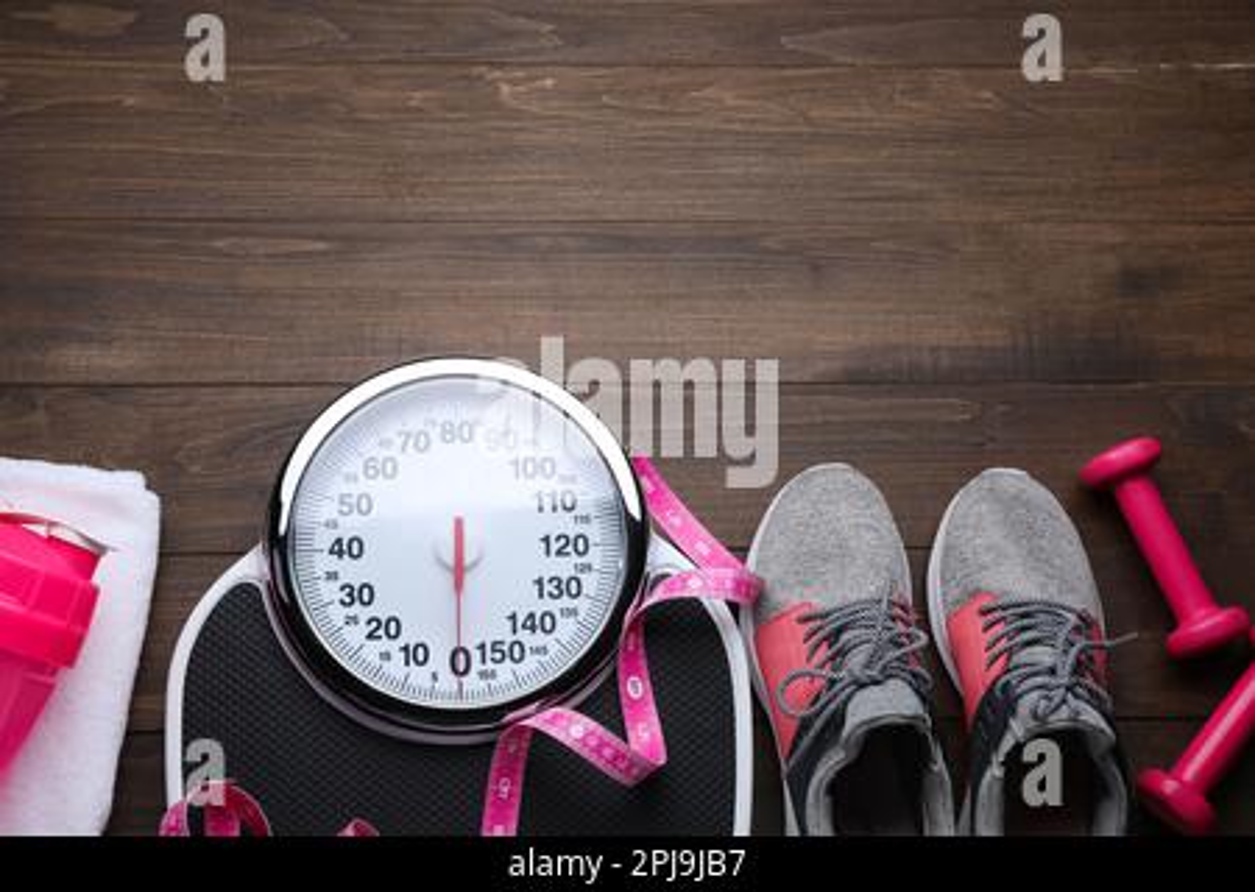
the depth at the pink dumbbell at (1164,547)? Approx. 1.330 meters
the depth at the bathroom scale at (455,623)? Approx. 1.267 meters
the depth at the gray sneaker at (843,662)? Approx. 1.290 meters
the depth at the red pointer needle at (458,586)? Approx. 1.266 meters
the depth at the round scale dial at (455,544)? Approx. 1.266 meters
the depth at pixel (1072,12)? Approx. 1.421 meters
